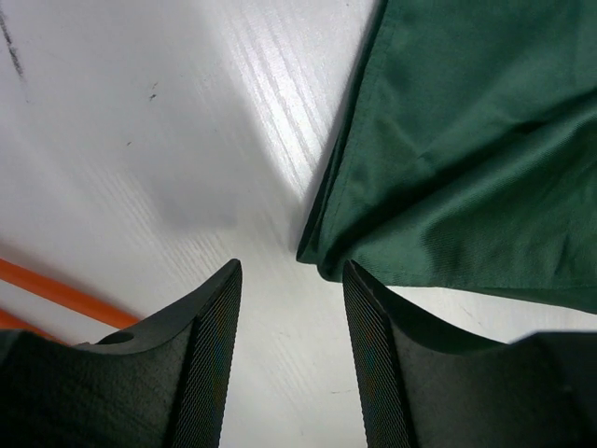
* **distance the napkin at [466, 140] to the point at [238, 245]:** 121 mm
* **the point at [538, 299] ↔ the point at [358, 25] distance:** 205 mm
* **the napkin at [466, 140] camera range:** 177 mm
